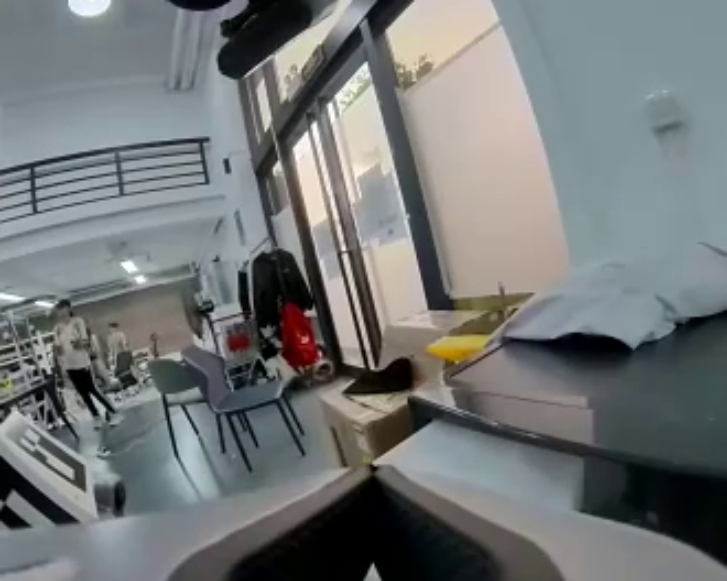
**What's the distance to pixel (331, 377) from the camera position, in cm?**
Roughly 316.5 centimetres.

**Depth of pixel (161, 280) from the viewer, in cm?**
Its depth is about 525.6 centimetres.

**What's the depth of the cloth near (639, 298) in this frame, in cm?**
29.7 centimetres or so.

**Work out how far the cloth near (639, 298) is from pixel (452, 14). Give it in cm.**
approx 178.2 centimetres

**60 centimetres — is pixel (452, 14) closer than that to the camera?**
nope

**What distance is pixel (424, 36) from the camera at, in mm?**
Somewhere near 1569 millimetres.

